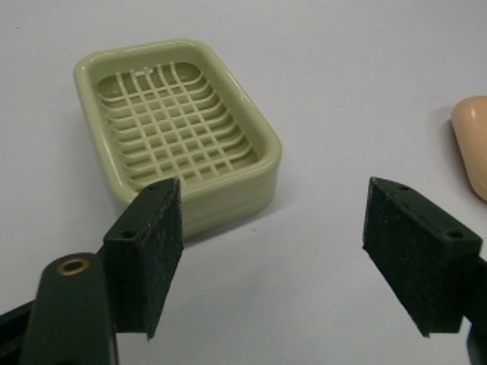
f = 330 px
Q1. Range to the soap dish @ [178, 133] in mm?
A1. 185

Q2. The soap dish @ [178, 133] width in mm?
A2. 84

